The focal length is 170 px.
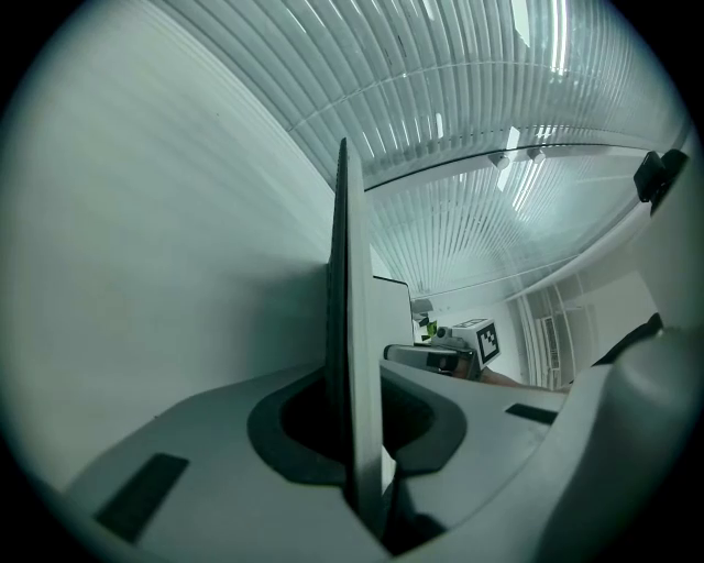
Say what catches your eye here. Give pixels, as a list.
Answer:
- notebook (350, 331)

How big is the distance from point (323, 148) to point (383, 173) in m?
0.130

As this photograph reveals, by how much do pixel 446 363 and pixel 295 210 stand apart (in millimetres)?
270

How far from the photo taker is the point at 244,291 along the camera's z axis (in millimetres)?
104

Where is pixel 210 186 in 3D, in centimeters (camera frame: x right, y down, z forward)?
(-9.8, -6.6, 8.5)

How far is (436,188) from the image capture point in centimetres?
38.5

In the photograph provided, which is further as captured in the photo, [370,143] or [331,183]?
[331,183]

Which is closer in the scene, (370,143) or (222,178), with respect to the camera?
(222,178)

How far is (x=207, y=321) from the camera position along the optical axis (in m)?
0.075

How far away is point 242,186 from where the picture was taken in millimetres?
112

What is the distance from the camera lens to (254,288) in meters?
0.113

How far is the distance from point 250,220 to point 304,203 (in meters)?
0.105

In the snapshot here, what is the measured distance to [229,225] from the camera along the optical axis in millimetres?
99

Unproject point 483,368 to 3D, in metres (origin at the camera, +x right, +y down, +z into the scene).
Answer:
(0.187, 0.126, 0.183)

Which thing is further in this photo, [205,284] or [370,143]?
[370,143]

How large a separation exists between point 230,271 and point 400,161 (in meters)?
0.340

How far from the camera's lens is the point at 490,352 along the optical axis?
19.4 cm

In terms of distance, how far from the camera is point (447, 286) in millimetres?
1274
